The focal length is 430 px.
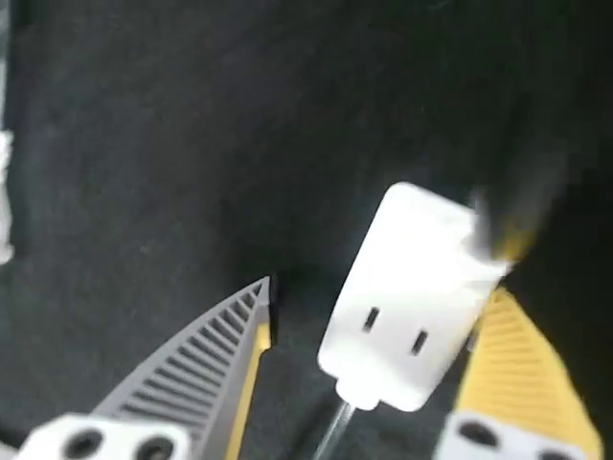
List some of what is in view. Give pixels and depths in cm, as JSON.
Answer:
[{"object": "white outlet socket", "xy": [407, 278], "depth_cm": 10.2}]

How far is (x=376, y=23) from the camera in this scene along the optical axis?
0.110 metres

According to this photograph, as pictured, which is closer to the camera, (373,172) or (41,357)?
(373,172)

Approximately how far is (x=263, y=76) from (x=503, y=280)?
8.3cm

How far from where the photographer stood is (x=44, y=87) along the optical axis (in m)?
0.133

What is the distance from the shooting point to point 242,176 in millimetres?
125

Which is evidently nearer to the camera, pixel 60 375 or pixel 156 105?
pixel 156 105

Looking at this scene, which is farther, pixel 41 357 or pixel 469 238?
pixel 41 357

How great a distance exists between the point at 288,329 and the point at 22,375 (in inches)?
3.98

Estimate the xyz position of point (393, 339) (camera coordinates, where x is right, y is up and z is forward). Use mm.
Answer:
(23, -28, 105)

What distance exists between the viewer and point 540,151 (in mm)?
108

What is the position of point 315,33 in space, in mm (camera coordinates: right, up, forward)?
(5, 50, 114)

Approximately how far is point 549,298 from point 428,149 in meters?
0.050

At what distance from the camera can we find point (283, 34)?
11.5 centimetres

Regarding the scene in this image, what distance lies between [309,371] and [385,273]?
0.155ft

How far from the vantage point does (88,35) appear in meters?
0.126

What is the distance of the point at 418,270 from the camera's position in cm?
10.2

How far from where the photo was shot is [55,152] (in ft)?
0.447
